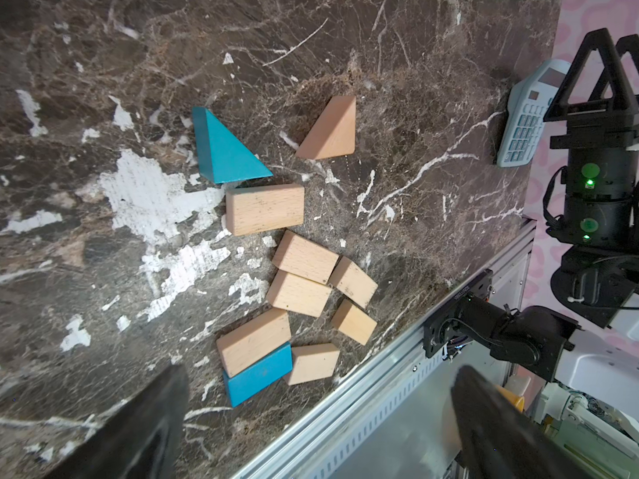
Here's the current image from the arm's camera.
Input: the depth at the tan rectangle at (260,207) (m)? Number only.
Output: 0.215
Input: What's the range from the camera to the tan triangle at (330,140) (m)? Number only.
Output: 0.219
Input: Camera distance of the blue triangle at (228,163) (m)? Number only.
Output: 0.177
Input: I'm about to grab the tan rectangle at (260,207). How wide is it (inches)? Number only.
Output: 1.2
